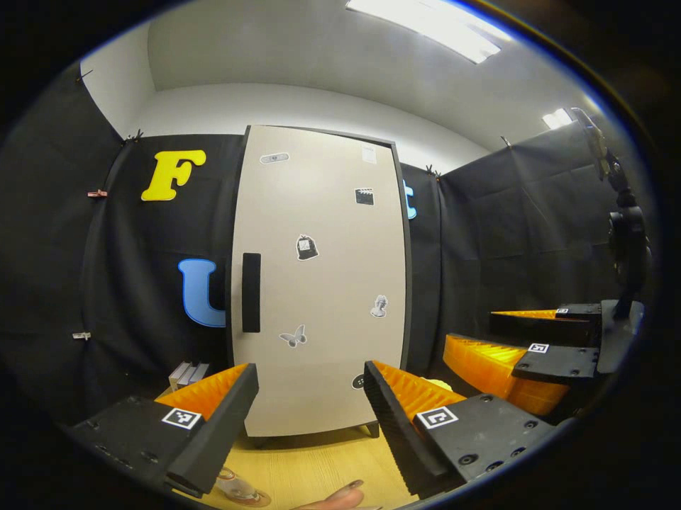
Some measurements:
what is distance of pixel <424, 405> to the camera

8.2 cm

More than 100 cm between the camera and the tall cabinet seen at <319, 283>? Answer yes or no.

no

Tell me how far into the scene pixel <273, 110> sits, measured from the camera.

107.9 cm

